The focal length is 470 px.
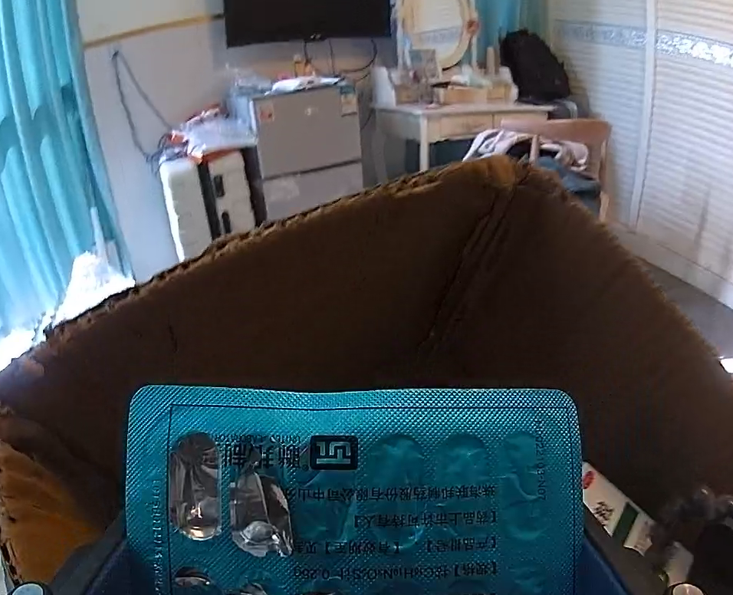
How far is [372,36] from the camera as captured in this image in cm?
189.5

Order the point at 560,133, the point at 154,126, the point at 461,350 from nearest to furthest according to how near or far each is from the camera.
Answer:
1. the point at 461,350
2. the point at 560,133
3. the point at 154,126

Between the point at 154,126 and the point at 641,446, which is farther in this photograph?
the point at 154,126

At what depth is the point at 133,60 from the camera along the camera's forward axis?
1.527 meters

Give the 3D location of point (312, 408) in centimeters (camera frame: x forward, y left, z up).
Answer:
(8.7, 1.0, -2.1)

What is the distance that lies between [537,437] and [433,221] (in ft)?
0.410

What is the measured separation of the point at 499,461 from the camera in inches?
3.33

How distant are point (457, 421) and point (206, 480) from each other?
49mm

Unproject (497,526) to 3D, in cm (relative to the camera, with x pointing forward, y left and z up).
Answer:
(8.0, -2.5, -4.3)

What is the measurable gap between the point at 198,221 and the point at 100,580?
1587 millimetres

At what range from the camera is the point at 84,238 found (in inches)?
69.73

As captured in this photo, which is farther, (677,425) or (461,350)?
(461,350)

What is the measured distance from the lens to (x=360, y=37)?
187.7 centimetres

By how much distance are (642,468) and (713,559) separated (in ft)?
0.317

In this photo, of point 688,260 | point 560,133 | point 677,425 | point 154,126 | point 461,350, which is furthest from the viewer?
point 688,260

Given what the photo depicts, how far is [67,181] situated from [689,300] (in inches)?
110.29

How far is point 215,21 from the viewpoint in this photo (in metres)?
1.607

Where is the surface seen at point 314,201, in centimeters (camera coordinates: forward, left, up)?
(175.0, 19.2, 36.4)

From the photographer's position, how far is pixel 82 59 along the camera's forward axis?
142.4 cm

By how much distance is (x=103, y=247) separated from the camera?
1779mm

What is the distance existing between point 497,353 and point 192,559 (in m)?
0.218

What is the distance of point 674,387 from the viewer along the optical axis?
0.171 m
